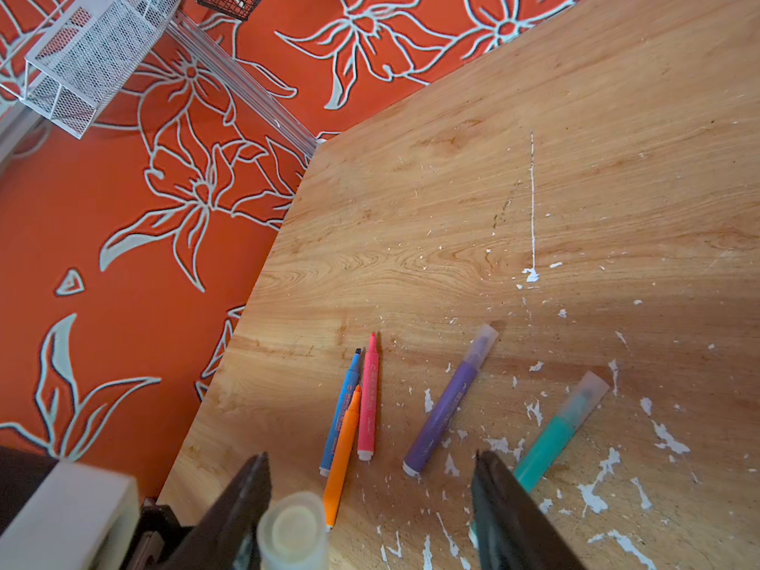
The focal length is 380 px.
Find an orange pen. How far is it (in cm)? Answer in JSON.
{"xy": [349, 427], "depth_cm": 38.1}
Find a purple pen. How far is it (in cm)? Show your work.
Location: (484, 340)
Edge pixels: (408, 473), (492, 327)
Apparent size = √((492 − 408)² + (473 − 327)²) = 168 px
Actual size ≈ 13.3 cm
Distance = focal length × actual size / apparent size = 380 × 13.3 / 168 = 30.1 cm
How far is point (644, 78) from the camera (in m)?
0.35
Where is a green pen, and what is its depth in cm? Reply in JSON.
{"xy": [556, 436], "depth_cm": 25.1}
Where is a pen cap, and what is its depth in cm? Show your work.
Location: (292, 539)
Edge pixels: (260, 552), (327, 547)
Apparent size = √((327 − 260)² + (552 − 547)²) = 67 px
Actual size ≈ 1.4 cm
Distance = focal length × actual size / apparent size = 380 × 1.4 / 67 = 7.9 cm
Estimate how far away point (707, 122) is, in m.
0.29
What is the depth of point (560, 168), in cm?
36.9
